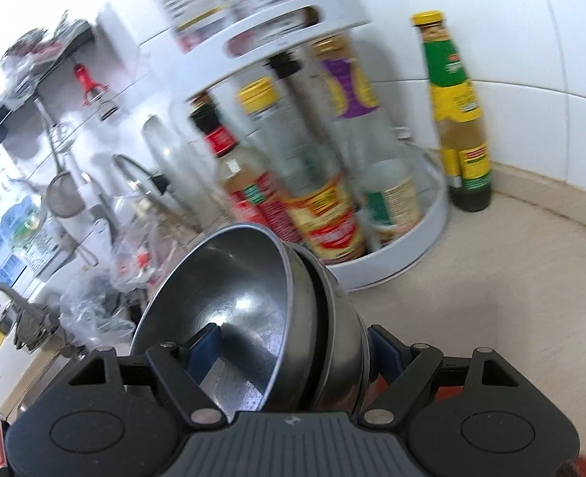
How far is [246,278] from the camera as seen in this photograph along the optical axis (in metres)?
0.149

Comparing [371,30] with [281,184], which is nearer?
[281,184]

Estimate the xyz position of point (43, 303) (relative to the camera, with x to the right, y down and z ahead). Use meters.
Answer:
(-0.721, 0.169, 0.605)

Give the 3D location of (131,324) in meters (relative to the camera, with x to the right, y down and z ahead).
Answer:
(-0.326, 0.167, 0.508)

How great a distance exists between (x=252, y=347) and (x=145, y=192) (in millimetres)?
439

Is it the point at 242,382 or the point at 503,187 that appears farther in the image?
the point at 503,187

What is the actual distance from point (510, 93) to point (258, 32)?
0.295 metres

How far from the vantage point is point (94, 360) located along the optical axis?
0.224ft

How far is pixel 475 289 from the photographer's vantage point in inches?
10.71

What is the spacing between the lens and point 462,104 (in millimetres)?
261

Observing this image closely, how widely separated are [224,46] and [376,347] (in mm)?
244

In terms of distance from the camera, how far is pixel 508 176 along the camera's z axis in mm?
319

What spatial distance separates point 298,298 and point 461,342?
234 mm

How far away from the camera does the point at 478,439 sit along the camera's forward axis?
0.041 meters

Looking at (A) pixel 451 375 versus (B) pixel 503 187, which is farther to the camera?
(B) pixel 503 187

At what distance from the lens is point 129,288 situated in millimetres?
564

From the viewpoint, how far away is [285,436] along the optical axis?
48 millimetres

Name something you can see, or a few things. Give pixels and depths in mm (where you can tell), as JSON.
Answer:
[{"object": "white round condiment rack", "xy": [408, 244], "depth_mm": 307}, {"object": "tall yellow-capped bottle", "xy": [455, 114], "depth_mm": 271}, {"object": "tap", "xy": [19, 299]}, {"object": "beige counter", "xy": [505, 295], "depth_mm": 247}]
